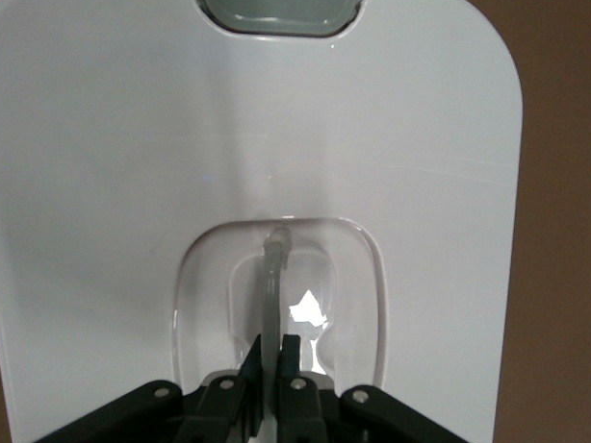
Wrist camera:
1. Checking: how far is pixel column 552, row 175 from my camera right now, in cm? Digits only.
36.2
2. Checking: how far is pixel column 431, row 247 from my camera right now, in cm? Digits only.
17.3
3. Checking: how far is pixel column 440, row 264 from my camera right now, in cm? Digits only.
17.5
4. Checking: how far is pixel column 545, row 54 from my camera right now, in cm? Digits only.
34.6
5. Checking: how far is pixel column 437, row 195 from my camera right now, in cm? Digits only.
16.9
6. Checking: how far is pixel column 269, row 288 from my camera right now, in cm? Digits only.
14.6
